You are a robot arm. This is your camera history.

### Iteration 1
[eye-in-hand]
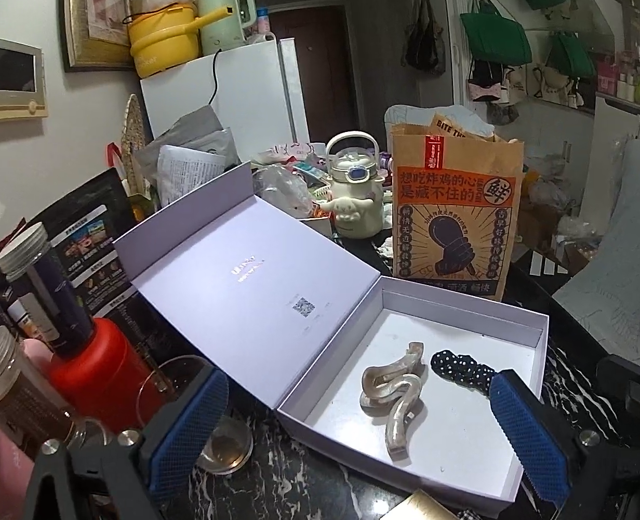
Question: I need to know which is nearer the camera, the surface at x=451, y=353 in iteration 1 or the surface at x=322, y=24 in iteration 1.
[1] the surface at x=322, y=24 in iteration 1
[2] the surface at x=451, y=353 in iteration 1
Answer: [2]


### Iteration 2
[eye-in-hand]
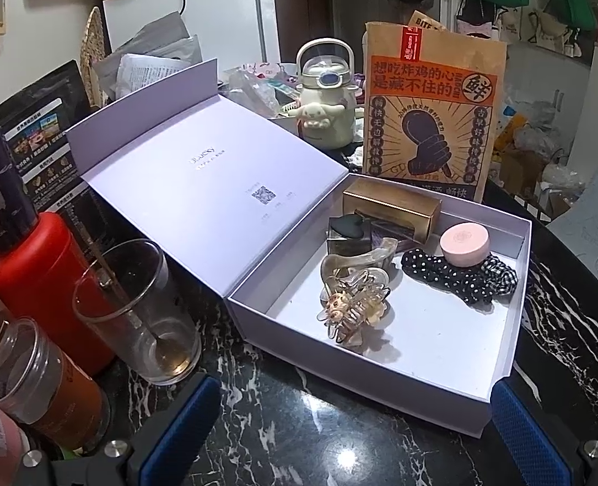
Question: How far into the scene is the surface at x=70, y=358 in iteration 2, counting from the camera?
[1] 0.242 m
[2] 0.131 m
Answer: [1]

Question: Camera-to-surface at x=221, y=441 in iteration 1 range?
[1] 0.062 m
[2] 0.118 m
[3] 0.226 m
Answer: [3]

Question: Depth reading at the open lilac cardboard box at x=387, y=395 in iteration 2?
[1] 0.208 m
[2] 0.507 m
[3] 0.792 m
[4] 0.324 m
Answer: [1]

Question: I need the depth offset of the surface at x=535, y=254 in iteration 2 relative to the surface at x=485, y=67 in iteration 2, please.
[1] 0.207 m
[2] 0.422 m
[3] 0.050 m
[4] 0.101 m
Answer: [3]

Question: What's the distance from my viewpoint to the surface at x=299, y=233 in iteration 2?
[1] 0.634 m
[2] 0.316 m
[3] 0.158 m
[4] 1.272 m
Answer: [2]

